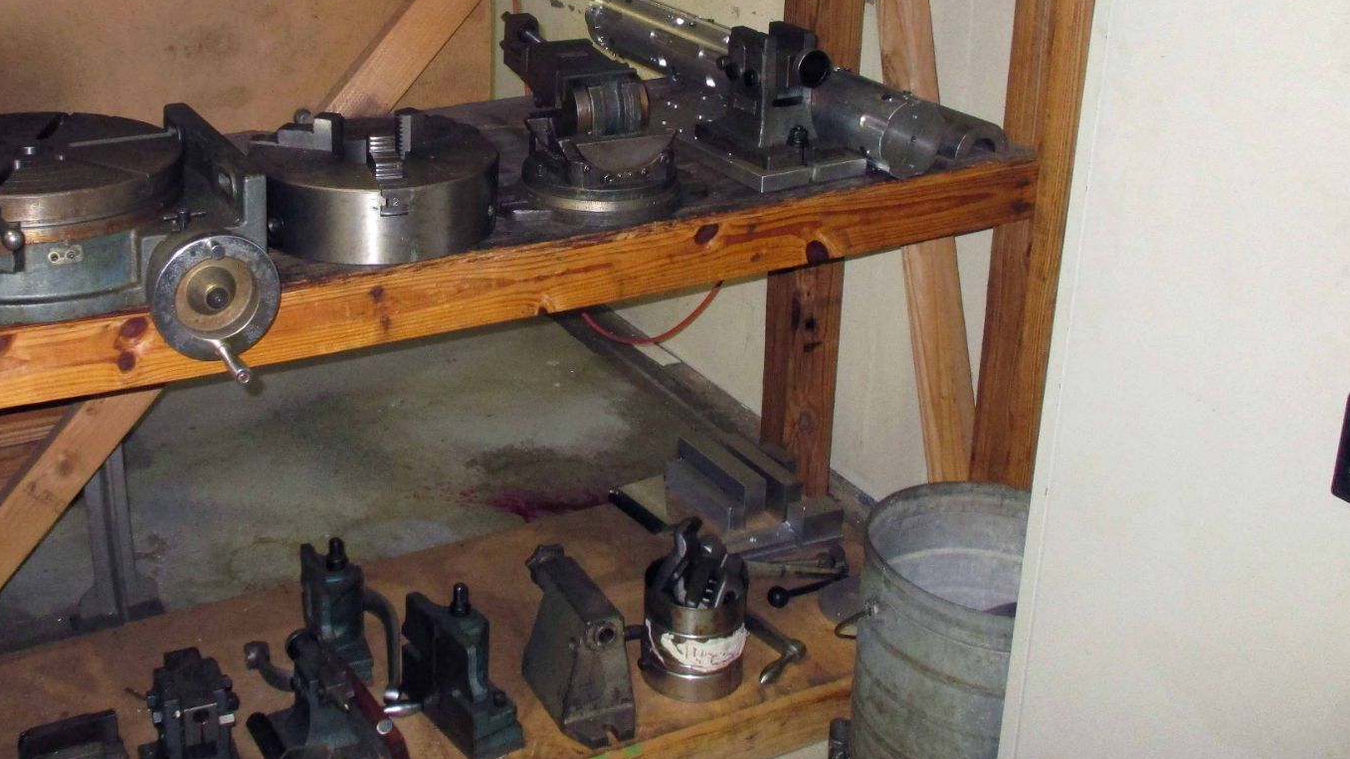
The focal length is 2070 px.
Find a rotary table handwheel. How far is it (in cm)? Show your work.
Location: (213, 295)
Edges: (172, 238), (249, 379)
Span in the image = sqrt((249 - 172)**2 + (379 - 238)**2) = 161 px
Actual span ~ 15.1 cm
Distance = focal length * actual span / span in the image = 2070 * 15.1 / 161 = 194.1 cm
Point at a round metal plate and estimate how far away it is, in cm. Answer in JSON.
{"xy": [27, 171], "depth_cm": 200.8}
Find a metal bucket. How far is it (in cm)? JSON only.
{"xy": [936, 651], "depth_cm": 226.4}
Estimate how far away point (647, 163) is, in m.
2.210
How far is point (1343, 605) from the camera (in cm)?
173.6
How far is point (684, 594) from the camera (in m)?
2.420
